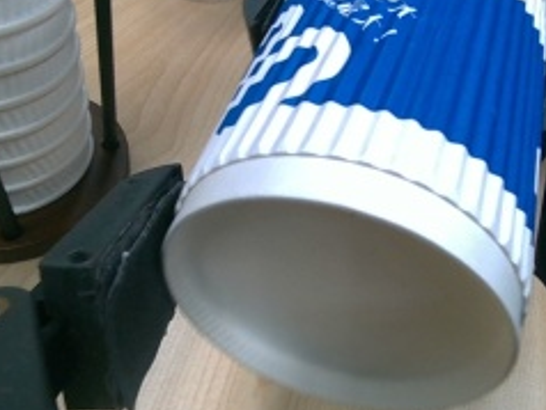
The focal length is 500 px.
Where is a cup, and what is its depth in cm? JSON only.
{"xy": [352, 239], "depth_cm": 6.1}
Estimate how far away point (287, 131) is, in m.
0.064
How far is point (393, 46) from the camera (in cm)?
7.3
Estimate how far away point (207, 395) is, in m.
0.194
